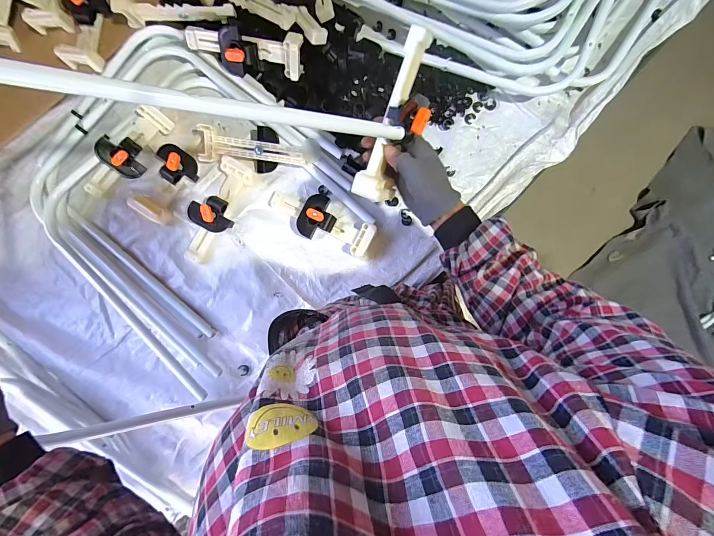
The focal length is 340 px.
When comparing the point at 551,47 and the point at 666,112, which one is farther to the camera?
the point at 666,112

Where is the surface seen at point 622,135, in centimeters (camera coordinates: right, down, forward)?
(101.1, -50.3, 128.9)

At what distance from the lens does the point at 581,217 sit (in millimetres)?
1364

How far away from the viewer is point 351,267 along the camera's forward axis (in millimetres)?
618

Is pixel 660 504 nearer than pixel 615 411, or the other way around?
pixel 660 504

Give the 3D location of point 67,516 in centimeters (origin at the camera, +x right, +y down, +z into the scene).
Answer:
(-24.2, 20.7, 28.3)

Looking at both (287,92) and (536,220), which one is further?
(536,220)

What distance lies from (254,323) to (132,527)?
1.103 ft

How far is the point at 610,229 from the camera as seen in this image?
4.399 ft

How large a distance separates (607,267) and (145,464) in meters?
1.548

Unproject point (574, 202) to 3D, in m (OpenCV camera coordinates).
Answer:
(0.880, -0.266, 1.367)

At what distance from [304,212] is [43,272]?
0.516m

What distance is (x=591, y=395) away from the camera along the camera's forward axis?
16.5cm

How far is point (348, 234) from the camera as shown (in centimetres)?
61.9

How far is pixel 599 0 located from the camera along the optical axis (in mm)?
587

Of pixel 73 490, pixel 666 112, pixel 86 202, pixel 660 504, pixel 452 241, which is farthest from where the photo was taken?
pixel 666 112

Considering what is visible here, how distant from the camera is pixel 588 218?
135.7cm

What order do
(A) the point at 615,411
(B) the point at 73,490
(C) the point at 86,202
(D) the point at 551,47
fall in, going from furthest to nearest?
(C) the point at 86,202 → (D) the point at 551,47 → (B) the point at 73,490 → (A) the point at 615,411

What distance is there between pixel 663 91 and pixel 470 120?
115.3 cm

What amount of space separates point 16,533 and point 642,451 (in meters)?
0.432

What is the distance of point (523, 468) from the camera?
0.137 meters

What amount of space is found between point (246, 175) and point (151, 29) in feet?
1.105

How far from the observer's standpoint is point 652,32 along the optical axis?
0.631m
